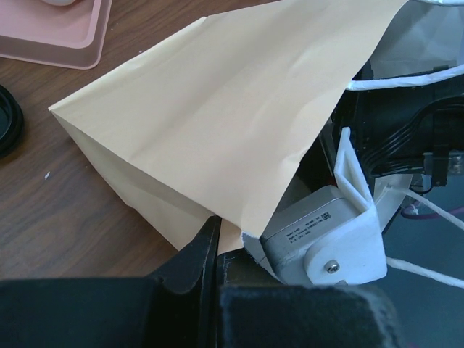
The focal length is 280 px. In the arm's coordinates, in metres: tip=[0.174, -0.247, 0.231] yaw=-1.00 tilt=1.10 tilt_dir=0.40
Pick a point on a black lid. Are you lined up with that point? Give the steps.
Black lid: at (11, 121)
Going straight down, the gripper lands at: (221, 223)
Gap right in the image ≈ -0.170 m
Gap up in the image ≈ 0.111 m
Image right, in the arm's axes = (cos(yaw), sin(yaw)) = (cos(-1.00), sin(-1.00)) = (0.540, -0.841)
Image up, in the arm's axes = (-sin(yaw), cos(yaw)) = (0.841, 0.540)
Move = gap right × image right + gap up × image up = -0.170 × (0.540, -0.841) + 0.111 × (0.841, 0.540) = (0.002, 0.203) m
New position = tip + move = (0.174, -0.247) + (0.002, 0.203) = (0.176, -0.044) m
Distance to move = √(0.002² + 0.203²) = 0.203 m
Lined up (within 0.02 m)? 0.203 ≥ 0.02, so no
